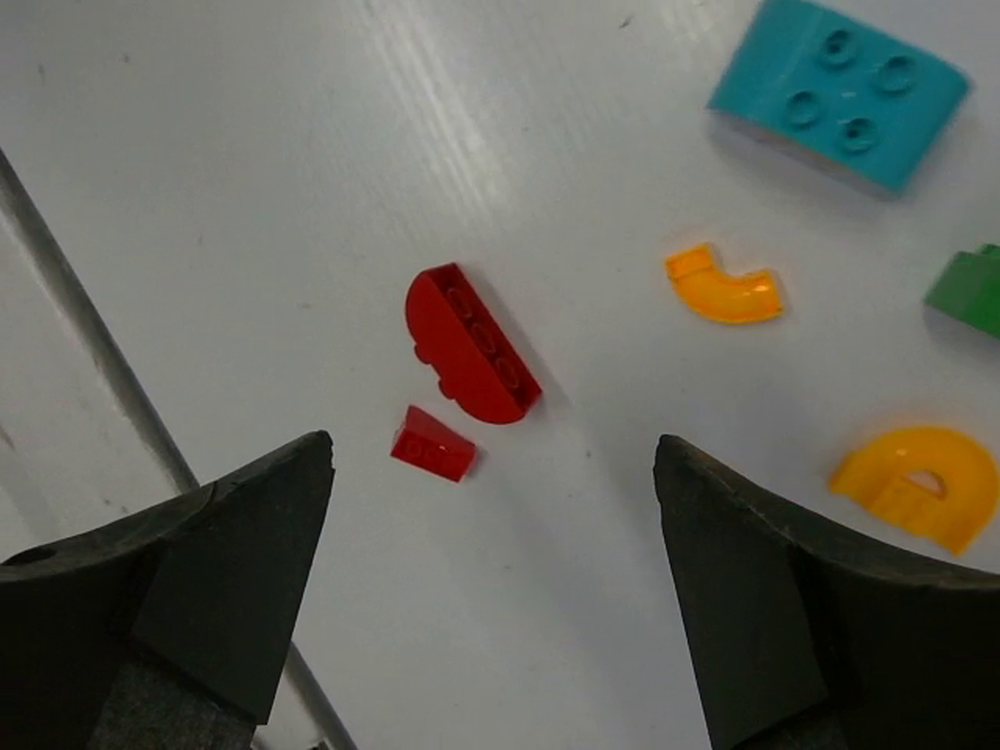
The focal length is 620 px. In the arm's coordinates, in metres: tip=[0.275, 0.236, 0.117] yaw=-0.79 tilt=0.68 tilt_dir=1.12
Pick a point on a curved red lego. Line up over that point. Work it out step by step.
Curved red lego: at (460, 339)
Where the gripper would land: (568, 360)
Offset right in the picture ≈ -0.034 m
Offset up in the picture ≈ 0.013 m
Picture right, in the arm's axes = (cos(yaw), sin(yaw)) = (cos(-0.79), sin(-0.79)) = (0.704, -0.710)
Picture up, in the arm's axes = (-sin(yaw), cos(yaw)) = (0.710, 0.704)
Move = offset right × picture right + offset up × picture up = -0.034 × (0.704, -0.710) + 0.013 × (0.710, 0.704) = (-0.015, 0.033) m
New position = tip + move = (0.275, 0.236) + (-0.015, 0.033) = (0.260, 0.269) m
Length of the move = √((-0.015)² + 0.033²) = 0.036 m
Lined up to begin with (within 0.02 m)? 0.036 ≥ 0.02, so no
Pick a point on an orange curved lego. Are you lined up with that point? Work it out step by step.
Orange curved lego: at (877, 472)
Where the gripper would land: (568, 360)
Offset right in the picture ≈ 0.113 m
Offset up in the picture ≈ -0.033 m
Picture right, in the arm's axes = (cos(yaw), sin(yaw)) = (cos(-0.79), sin(-0.79)) = (0.704, -0.710)
Picture up, in the arm's axes = (-sin(yaw), cos(yaw)) = (0.710, 0.704)
Move = offset right × picture right + offset up × picture up = 0.113 × (0.704, -0.710) + (-0.033) × (0.710, 0.704) = (0.056, -0.103) m
New position = tip + move = (0.275, 0.236) + (0.056, -0.103) = (0.331, 0.133) m
Length of the move = √(0.056² + (-0.103)²) = 0.117 m
Lined up (within 0.02 m)? 0.117 ≥ 0.02, so no
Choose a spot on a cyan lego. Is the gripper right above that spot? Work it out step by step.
Cyan lego: at (814, 77)
Where the gripper would land: (568, 360)
Offset right in the picture ≈ 0.073 m
Offset up in the picture ≈ 0.091 m
Picture right, in the arm's axes = (cos(yaw), sin(yaw)) = (cos(-0.79), sin(-0.79)) = (0.704, -0.710)
Picture up, in the arm's axes = (-sin(yaw), cos(yaw)) = (0.710, 0.704)
Move = offset right × picture right + offset up × picture up = 0.073 × (0.704, -0.710) + 0.091 × (0.710, 0.704) = (0.116, 0.012) m
New position = tip + move = (0.275, 0.236) + (0.116, 0.012) = (0.391, 0.248) m
Length of the move = √(0.116² + 0.012²) = 0.117 m
Lined up (within 0.02 m)? 0.117 ≥ 0.02, so no
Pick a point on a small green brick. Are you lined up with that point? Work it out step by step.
Small green brick: at (966, 289)
Where the gripper would land: (568, 360)
Offset right in the picture ≈ 0.122 m
Offset up in the picture ≈ 0.034 m
Picture right, in the arm's axes = (cos(yaw), sin(yaw)) = (cos(-0.79), sin(-0.79)) = (0.704, -0.710)
Picture up, in the arm's axes = (-sin(yaw), cos(yaw)) = (0.710, 0.704)
Move = offset right × picture right + offset up × picture up = 0.122 × (0.704, -0.710) + 0.034 × (0.710, 0.704) = (0.110, -0.063) m
New position = tip + move = (0.275, 0.236) + (0.110, -0.063) = (0.385, 0.173) m
Length of the move = √(0.110² + (-0.063)²) = 0.127 m
Lined up (within 0.02 m)? 0.127 ≥ 0.02, so no
